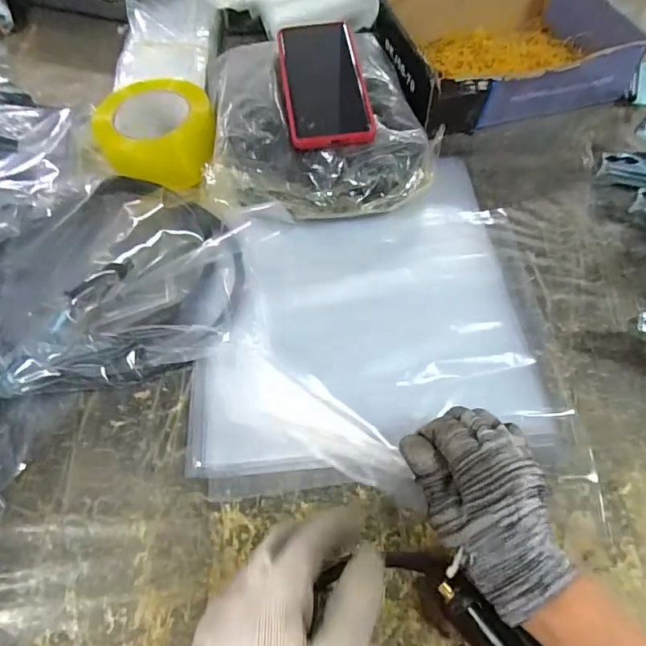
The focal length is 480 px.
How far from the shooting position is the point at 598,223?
0.47 metres

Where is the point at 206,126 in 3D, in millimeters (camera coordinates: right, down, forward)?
(-119, -202, 495)

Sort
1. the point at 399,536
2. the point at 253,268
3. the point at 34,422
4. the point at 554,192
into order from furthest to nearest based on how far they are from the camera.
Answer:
1. the point at 554,192
2. the point at 253,268
3. the point at 34,422
4. the point at 399,536

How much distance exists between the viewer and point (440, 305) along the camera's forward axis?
0.43 m

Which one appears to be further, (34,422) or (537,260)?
(537,260)

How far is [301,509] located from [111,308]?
230mm

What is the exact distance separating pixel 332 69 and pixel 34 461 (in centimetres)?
43.8

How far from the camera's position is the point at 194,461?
0.35m

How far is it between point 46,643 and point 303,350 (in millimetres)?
258

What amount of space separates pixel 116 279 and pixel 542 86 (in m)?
0.47

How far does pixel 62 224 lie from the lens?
42.8 centimetres

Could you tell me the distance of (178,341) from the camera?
392 mm

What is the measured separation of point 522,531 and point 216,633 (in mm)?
179

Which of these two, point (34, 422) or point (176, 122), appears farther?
point (176, 122)

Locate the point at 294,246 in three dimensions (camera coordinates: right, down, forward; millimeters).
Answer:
(-27, -73, 457)

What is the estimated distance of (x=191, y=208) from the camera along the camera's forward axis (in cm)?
46.8

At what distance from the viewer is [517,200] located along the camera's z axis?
0.49 m

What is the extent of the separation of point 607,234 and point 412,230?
18.4 centimetres

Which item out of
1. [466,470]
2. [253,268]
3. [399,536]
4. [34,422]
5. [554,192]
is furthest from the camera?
[554,192]

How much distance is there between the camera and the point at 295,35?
0.50 metres

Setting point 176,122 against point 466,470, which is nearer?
point 466,470

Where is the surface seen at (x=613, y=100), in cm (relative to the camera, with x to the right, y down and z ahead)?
(33.2, -25.5, 55.0)

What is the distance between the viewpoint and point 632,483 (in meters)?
0.34
